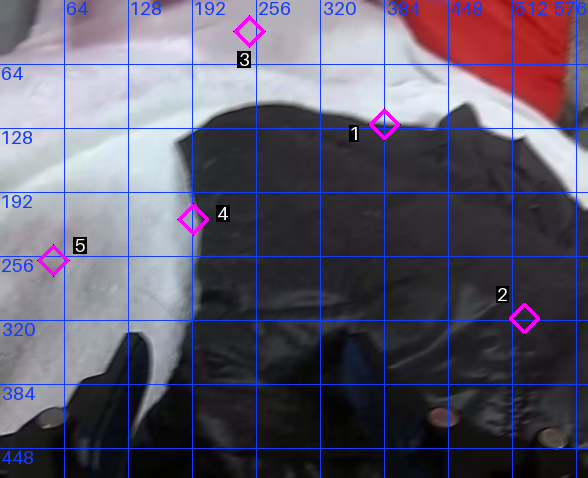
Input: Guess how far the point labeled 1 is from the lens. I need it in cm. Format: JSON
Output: {"answer_cm": 28.4}
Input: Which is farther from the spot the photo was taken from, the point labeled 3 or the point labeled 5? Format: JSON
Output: {"answer": "point labeled 3"}
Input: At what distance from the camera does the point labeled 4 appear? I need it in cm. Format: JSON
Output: {"answer_cm": 19.7}
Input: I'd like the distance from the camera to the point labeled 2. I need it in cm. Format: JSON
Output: {"answer_cm": 16.2}
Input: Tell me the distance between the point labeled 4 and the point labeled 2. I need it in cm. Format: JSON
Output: {"answer_cm": 17.1}
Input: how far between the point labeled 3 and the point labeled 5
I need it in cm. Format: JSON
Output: {"answer_cm": 29.8}
